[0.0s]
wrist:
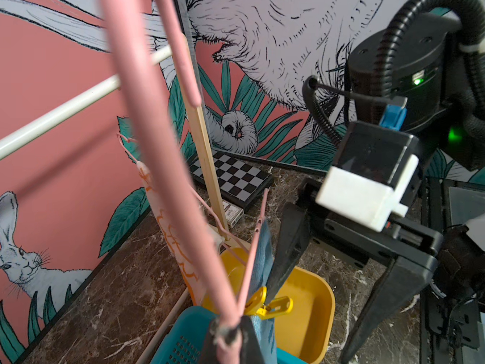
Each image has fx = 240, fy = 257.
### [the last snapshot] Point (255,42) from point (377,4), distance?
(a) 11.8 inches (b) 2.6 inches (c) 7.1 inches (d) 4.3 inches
a

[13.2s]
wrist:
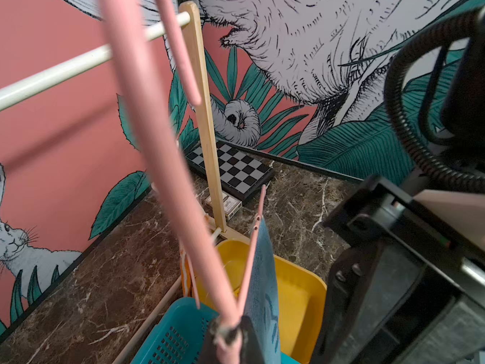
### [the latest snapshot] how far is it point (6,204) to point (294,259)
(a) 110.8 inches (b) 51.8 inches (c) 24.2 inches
c

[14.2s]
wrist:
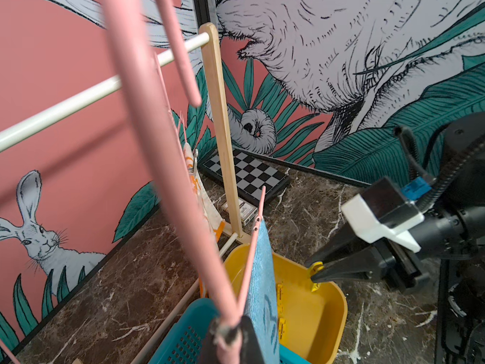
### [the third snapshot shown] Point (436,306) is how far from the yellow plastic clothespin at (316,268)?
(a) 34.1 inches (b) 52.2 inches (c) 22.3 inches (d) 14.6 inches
d

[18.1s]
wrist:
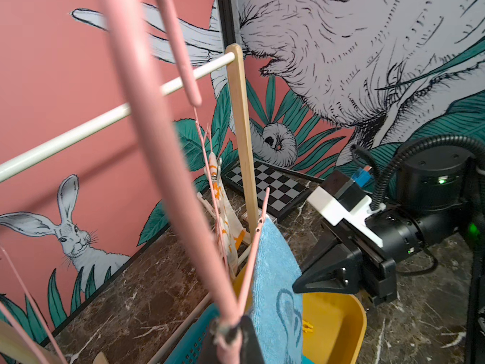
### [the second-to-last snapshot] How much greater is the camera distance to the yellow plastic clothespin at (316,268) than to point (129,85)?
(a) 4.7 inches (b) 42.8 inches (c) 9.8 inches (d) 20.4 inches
c

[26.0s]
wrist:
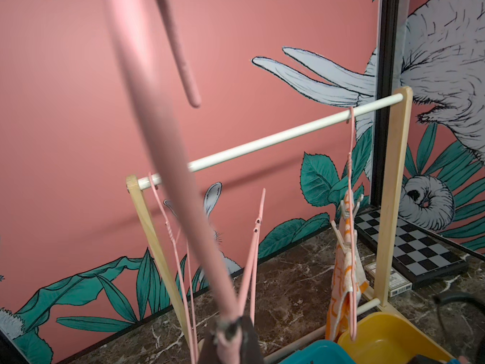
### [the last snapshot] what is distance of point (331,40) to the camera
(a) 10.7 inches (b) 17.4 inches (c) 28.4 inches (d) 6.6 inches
c

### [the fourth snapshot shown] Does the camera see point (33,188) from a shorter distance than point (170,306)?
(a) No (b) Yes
b

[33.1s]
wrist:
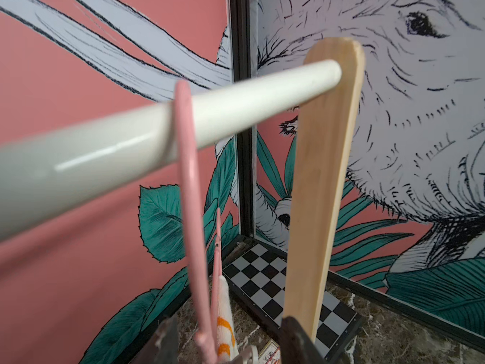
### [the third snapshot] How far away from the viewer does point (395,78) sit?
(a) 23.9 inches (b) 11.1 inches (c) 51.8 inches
a

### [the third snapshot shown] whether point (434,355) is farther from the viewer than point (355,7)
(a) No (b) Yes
a

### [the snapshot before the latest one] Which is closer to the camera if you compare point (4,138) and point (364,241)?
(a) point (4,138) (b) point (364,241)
a

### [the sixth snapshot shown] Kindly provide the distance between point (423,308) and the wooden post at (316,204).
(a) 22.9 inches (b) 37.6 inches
a

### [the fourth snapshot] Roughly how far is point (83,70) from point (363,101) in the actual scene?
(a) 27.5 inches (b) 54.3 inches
a

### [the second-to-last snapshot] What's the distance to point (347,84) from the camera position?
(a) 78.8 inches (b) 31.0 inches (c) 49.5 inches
b

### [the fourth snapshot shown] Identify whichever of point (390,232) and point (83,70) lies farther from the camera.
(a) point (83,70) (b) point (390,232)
a

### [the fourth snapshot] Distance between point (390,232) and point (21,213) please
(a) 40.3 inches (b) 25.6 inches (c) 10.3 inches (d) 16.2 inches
b

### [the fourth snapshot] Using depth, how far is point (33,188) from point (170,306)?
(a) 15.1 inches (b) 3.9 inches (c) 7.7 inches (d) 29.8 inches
a

